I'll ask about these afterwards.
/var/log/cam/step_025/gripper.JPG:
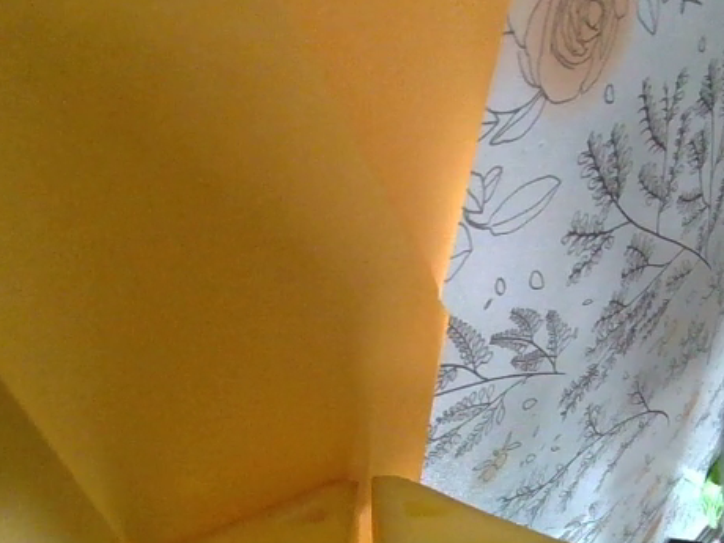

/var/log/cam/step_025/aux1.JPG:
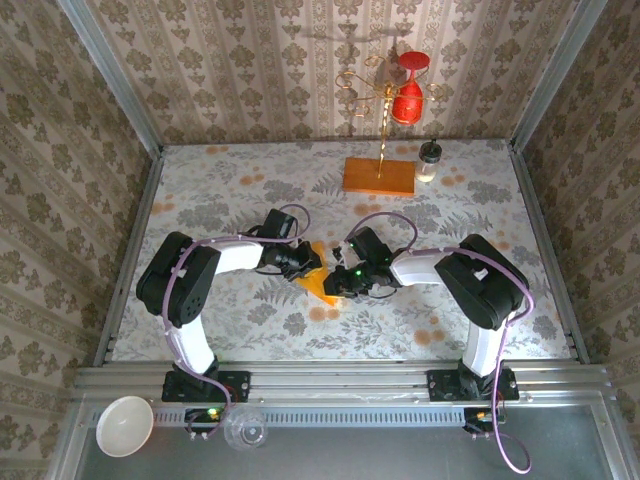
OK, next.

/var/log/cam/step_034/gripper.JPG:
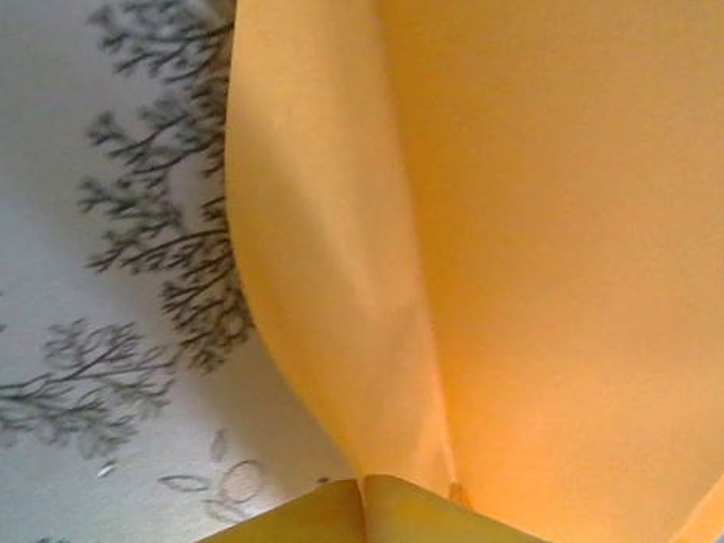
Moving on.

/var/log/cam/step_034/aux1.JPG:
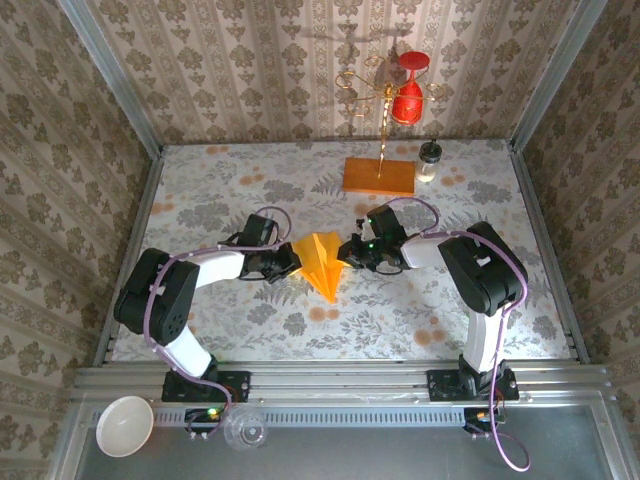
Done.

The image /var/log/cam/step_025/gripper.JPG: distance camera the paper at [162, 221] Approximately 62 millimetres.
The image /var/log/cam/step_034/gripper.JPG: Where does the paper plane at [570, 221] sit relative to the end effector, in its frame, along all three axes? Right by 30 millimetres, up by 41 millimetres, forward by 17 millimetres.
